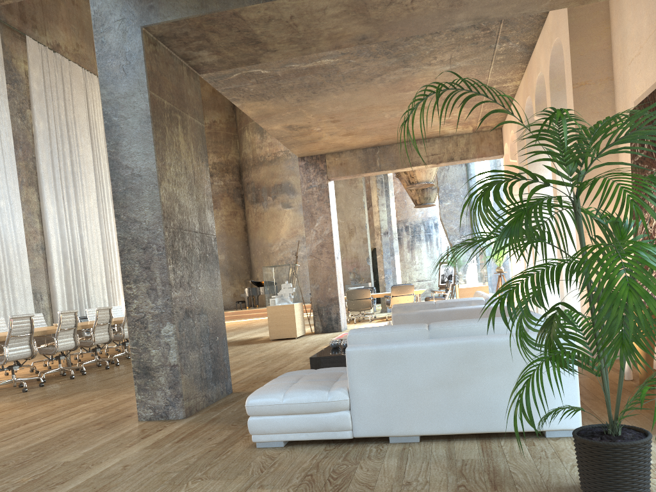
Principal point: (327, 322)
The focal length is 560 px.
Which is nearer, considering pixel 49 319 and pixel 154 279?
pixel 154 279

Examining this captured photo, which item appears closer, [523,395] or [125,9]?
[523,395]

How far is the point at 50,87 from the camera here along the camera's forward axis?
16.3m

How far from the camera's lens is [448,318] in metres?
6.59

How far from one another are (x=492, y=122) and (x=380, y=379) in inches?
351

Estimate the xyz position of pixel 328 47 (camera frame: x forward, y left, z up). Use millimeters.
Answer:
(5321, -3, 2600)

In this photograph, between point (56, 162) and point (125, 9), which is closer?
point (125, 9)

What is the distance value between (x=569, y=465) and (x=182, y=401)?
124 inches

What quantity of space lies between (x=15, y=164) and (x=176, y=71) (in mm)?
11869

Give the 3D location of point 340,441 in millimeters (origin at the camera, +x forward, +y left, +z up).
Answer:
(3670, -81, -775)

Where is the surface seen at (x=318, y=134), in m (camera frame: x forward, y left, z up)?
(10.53, 0.17, 3.50)

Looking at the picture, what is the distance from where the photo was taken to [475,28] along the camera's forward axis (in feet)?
21.6

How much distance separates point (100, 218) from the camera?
59.9ft

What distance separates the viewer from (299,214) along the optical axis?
26.1 meters

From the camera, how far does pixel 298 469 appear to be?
3.16 m

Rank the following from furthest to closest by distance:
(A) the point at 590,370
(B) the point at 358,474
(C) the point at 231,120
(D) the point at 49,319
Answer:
(C) the point at 231,120 > (D) the point at 49,319 > (B) the point at 358,474 > (A) the point at 590,370

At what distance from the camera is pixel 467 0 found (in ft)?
15.3

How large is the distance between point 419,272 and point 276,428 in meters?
22.1

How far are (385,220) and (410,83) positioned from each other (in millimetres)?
9878

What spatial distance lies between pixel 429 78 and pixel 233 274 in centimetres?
2057

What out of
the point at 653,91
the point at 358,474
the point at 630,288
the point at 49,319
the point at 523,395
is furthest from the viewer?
the point at 49,319

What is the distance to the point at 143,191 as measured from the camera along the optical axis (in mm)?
4716

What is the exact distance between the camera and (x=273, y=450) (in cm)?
361
